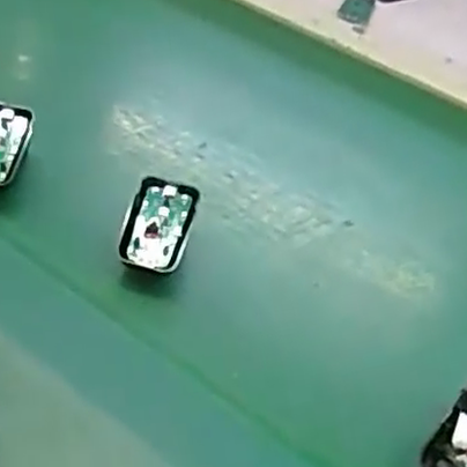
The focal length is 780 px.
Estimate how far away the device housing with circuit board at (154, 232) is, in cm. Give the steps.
Edges: (170, 181), (144, 272)
True size ~ 6.4 cm
Size in pixels = sqrt((170 - 144)**2 + (272 - 181)**2) = 95 px
Depth = focal length * true size / size in pixels = 780 * 6.4 / 95 = 52.5 cm
